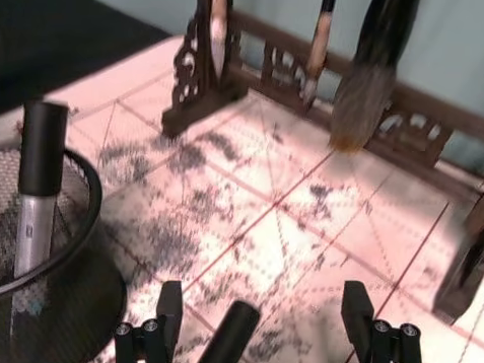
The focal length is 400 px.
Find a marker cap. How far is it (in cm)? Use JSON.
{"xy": [224, 341], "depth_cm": 21.5}
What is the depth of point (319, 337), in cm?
23.4
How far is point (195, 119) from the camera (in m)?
0.360
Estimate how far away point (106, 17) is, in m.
0.508
